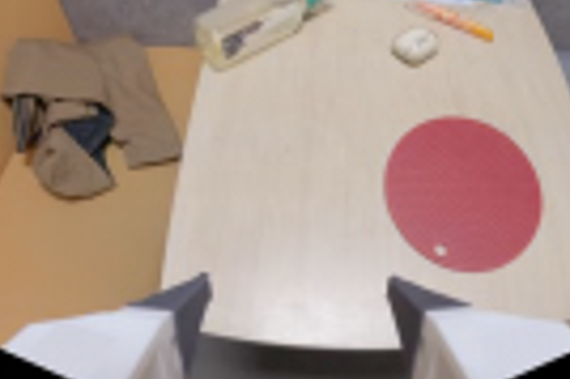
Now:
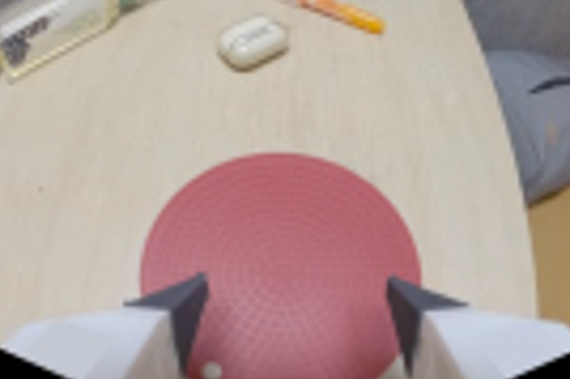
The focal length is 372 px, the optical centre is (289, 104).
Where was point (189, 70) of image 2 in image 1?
[376, 64]
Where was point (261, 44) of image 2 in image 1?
[426, 47]
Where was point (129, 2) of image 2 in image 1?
[308, 11]
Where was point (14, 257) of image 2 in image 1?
[277, 200]
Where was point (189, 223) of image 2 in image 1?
[411, 161]
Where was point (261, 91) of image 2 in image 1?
[429, 79]
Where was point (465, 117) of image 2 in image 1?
[551, 97]
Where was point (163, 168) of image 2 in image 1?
[382, 129]
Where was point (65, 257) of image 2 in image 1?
[326, 193]
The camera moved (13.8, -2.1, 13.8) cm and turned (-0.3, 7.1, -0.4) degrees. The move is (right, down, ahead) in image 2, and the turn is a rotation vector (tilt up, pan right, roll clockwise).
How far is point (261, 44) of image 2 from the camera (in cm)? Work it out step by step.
Match in image 1: (426, 47)
Lens distortion: too large to triangulate
Depth ~ 31.4 cm
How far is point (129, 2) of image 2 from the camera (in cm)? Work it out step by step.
Match in image 1: (308, 11)
Lens distortion: too large to triangulate
Depth ~ 35.7 cm
